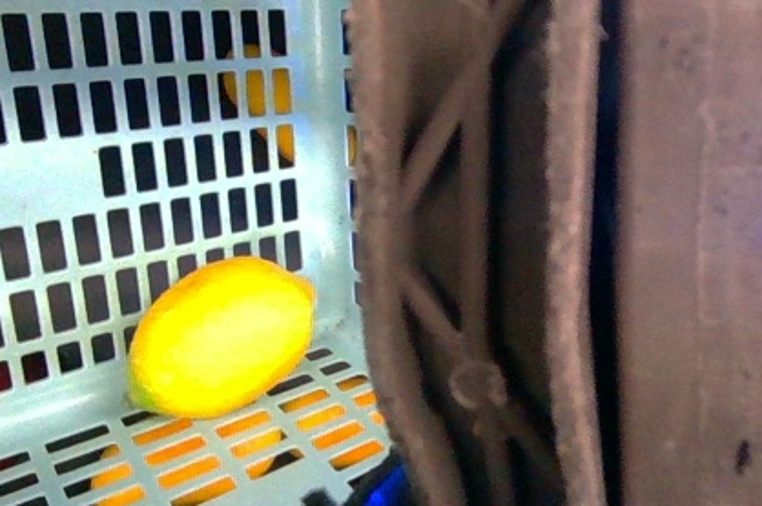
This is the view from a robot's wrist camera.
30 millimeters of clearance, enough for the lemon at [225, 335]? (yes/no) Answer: no
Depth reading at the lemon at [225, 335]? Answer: 301 millimeters from the camera.
